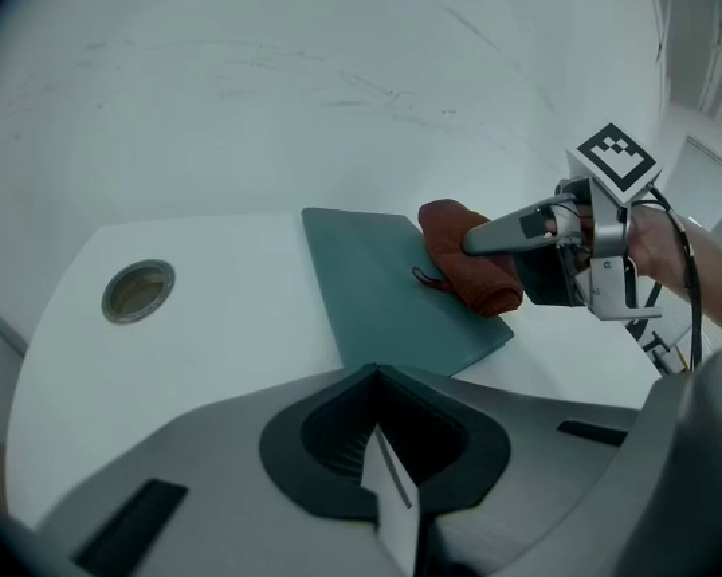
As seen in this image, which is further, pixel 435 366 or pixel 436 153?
pixel 436 153

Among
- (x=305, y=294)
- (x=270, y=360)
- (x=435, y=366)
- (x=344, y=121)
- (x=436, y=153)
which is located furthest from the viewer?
(x=436, y=153)

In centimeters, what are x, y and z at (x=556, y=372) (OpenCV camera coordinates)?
(20.7, 9.6, 15.7)

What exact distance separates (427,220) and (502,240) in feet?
0.30

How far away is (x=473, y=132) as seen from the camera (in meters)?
0.24

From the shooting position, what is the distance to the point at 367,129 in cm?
20.9

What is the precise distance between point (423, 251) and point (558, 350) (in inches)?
8.41

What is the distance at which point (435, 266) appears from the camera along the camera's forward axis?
0.21 metres

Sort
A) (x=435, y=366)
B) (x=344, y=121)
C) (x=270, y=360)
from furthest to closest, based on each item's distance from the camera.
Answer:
(x=344, y=121) → (x=435, y=366) → (x=270, y=360)

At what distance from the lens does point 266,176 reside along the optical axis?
21.1cm

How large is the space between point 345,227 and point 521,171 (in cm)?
43.4

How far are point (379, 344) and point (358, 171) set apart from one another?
0.22m

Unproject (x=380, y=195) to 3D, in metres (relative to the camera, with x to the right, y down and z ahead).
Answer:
(0.028, -0.138, 0.280)

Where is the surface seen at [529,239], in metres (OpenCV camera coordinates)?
(0.136, -0.038, 0.130)

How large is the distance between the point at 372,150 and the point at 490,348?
0.27 metres

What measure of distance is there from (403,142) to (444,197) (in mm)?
134

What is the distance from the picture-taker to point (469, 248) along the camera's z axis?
17.5 cm

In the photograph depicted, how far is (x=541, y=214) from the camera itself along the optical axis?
121 mm

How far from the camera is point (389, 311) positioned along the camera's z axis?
0.527 feet

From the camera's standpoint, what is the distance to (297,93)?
0.519 feet

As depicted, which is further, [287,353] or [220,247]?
[220,247]

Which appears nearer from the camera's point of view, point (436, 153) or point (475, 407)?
point (475, 407)

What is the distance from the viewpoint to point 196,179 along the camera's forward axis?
0.18 meters
